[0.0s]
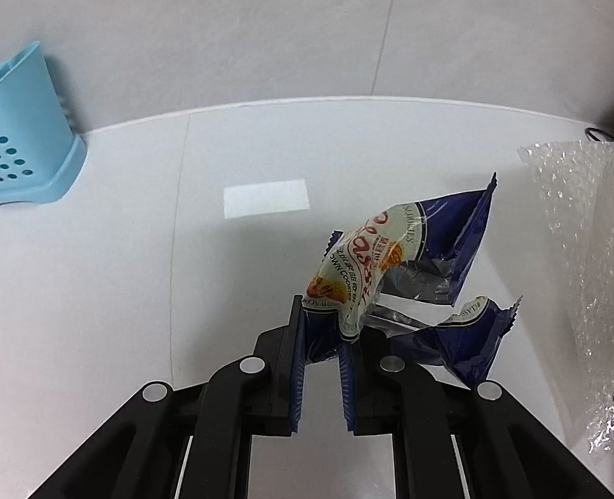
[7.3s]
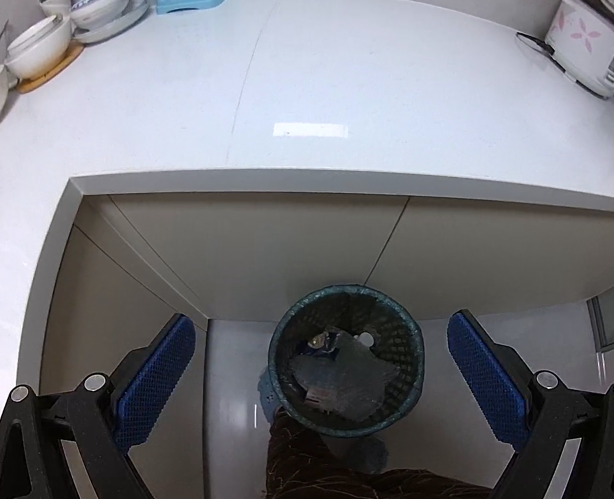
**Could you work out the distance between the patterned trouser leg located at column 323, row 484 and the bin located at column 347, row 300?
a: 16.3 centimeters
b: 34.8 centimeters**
b

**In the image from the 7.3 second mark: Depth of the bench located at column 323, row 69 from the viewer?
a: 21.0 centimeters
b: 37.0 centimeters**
b

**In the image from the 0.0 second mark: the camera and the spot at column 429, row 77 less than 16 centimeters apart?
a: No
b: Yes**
a

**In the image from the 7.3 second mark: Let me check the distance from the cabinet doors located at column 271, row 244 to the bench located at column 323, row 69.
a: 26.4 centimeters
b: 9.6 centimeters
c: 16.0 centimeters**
a

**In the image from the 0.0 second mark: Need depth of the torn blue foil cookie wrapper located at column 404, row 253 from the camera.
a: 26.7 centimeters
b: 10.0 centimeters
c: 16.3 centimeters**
b

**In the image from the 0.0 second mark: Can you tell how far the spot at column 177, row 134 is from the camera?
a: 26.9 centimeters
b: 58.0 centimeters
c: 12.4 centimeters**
a

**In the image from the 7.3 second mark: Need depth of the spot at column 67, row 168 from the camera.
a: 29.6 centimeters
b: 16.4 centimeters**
a

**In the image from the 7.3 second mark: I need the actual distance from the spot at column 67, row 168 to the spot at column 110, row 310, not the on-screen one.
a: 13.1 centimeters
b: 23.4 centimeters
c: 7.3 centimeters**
b

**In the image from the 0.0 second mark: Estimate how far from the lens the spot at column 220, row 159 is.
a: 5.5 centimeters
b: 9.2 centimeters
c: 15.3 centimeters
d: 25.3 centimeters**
d

